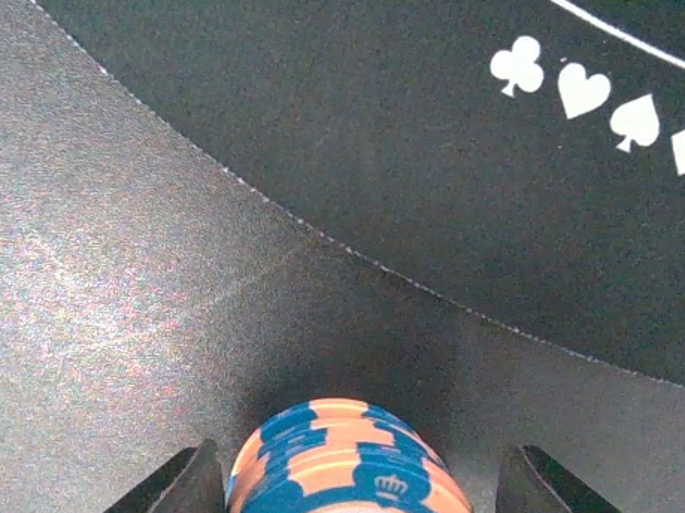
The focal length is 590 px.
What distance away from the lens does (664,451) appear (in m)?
0.11

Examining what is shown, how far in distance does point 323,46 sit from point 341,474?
0.216 ft

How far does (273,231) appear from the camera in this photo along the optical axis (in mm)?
101

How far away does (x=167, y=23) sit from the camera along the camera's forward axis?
3.69 inches

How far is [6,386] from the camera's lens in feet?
0.35

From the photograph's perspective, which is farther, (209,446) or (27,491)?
(27,491)

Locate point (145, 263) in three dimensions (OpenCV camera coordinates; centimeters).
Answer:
(-3.4, 0.1, 10.2)

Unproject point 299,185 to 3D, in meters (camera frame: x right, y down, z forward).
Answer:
(-0.007, -0.012, 0.098)

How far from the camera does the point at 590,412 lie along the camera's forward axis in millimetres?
107

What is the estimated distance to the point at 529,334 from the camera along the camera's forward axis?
10.3 centimetres

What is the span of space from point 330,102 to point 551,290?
50 millimetres

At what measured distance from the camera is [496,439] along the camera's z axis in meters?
0.11

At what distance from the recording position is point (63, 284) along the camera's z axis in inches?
4.05

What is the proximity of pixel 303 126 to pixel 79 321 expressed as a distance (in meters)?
0.05

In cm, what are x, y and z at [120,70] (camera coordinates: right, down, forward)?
(-3.6, -3.0, 9.5)

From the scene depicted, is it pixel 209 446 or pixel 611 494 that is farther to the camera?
pixel 611 494

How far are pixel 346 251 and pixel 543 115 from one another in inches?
1.56

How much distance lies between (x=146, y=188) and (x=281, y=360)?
0.124 ft

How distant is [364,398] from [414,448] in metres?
0.02

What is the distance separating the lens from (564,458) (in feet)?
0.36
